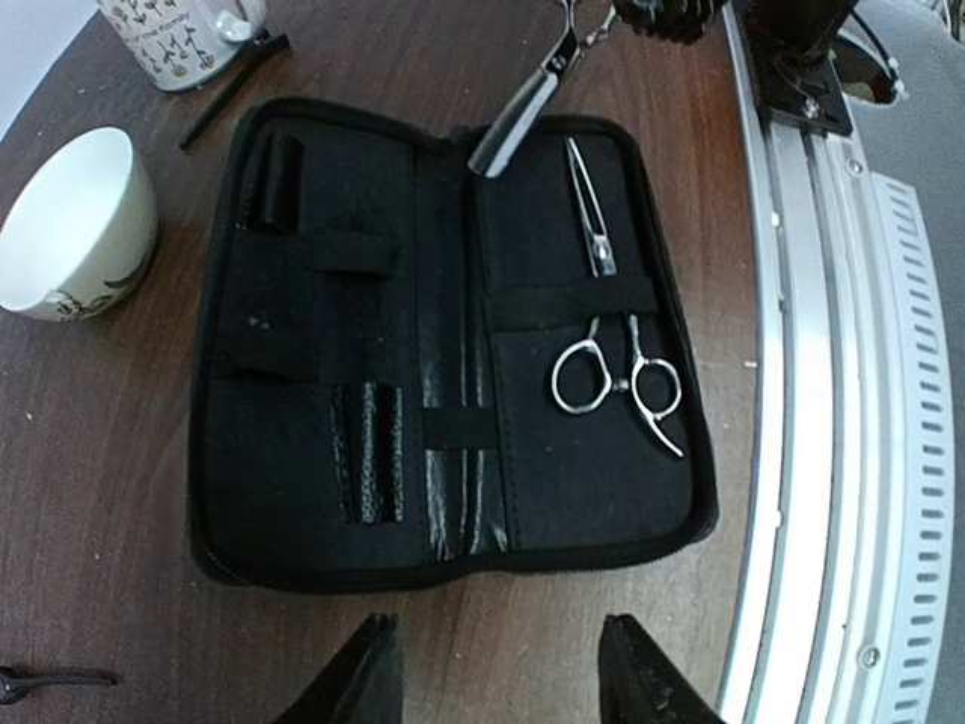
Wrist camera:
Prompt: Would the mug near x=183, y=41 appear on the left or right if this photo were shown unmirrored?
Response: left

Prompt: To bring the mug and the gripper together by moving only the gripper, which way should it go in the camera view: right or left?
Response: left

